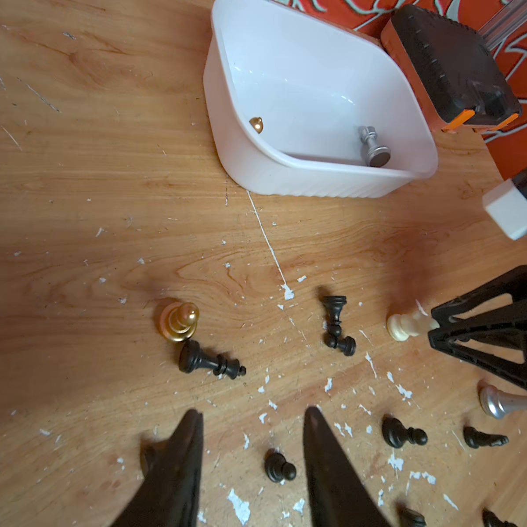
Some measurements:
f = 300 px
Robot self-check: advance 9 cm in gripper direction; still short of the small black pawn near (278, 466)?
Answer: no
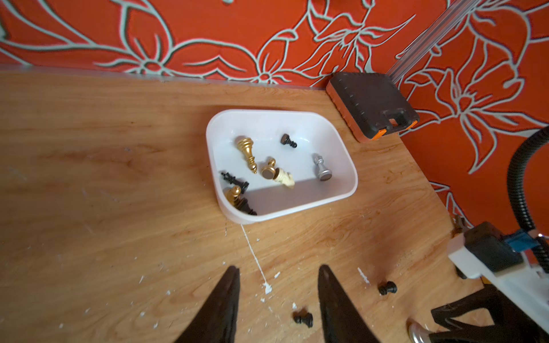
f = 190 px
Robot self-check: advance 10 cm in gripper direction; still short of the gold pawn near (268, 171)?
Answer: yes
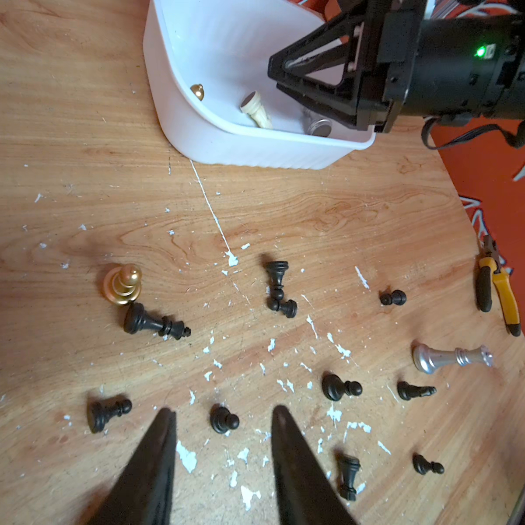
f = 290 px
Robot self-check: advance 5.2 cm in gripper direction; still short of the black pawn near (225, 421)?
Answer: yes
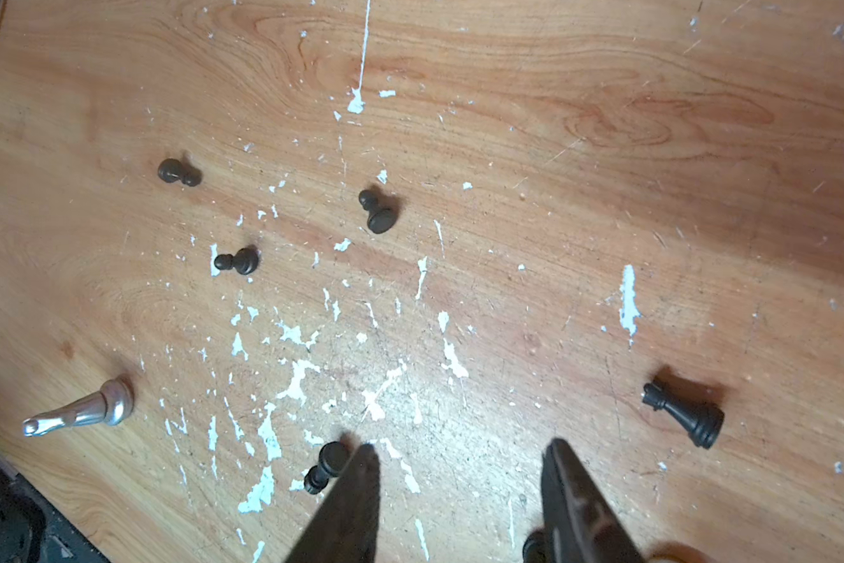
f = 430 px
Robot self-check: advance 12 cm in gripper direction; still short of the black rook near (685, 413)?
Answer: no
